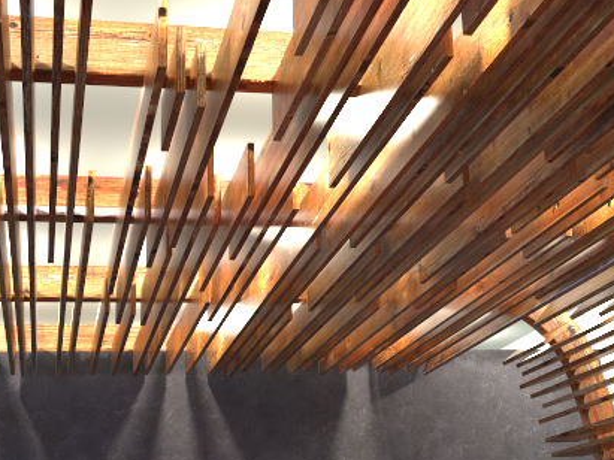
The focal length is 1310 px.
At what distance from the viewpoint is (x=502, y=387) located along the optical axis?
30.4 feet

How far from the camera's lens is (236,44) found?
3586mm

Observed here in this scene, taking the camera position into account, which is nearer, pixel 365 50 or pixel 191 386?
pixel 365 50

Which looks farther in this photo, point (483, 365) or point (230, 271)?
point (483, 365)

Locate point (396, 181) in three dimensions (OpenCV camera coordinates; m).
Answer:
(0.32, -0.17, 4.65)

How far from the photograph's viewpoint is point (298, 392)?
354 inches

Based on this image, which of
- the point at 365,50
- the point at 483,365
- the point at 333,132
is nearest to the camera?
the point at 365,50

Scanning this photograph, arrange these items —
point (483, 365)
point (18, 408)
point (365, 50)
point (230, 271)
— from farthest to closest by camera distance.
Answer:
point (483, 365) → point (18, 408) → point (230, 271) → point (365, 50)

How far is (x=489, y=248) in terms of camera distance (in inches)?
226

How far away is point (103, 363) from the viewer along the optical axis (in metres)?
8.81

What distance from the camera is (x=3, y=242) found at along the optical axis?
5.73m

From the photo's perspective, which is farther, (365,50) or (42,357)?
(42,357)

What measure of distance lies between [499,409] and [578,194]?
440cm

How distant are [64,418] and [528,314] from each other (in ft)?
10.7

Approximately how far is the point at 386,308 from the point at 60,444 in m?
2.62

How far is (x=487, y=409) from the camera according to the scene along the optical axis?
363 inches

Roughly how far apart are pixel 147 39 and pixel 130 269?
1893 mm

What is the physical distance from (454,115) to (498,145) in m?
0.46

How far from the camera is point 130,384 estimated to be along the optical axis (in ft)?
28.9

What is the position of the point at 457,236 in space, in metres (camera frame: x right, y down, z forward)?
(0.66, 0.03, 5.72)

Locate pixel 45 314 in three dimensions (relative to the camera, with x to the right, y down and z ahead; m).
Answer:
(-1.93, 0.62, 9.95)

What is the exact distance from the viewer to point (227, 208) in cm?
534

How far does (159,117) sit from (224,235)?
76 centimetres
